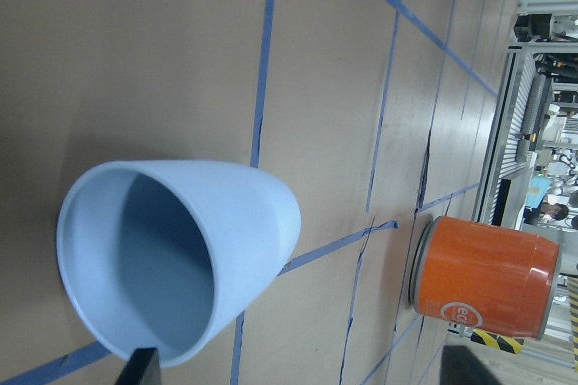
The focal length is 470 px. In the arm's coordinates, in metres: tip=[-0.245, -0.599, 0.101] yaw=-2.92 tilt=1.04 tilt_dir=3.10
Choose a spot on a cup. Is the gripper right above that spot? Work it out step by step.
Cup: pixel (170, 245)
Spot straight below the gripper: (111, 281)
Gap right in the picture ~ 0.041 m
Gap up in the picture ~ 0.000 m
Picture right, in the arm's axes = (cos(yaw), sin(yaw)) = (cos(-2.92), sin(-2.92)) = (-0.976, -0.220)
Picture up, in the arm's axes = (-sin(yaw), cos(yaw)) = (0.220, -0.976)
Move = gap right * picture right + gap up * picture up = 0.041 * (-0.976, -0.220) + 0.000 * (0.220, -0.976) = (-0.040, -0.009) m
Goal = tip + move = (-0.245, -0.599) + (-0.040, -0.009) = (-0.285, -0.608) m
Distance to move = sqrt((-0.040)**2 + (-0.009)**2) = 0.041 m
Lined up (within 0.02 m)? 0.041 >= 0.02, so no
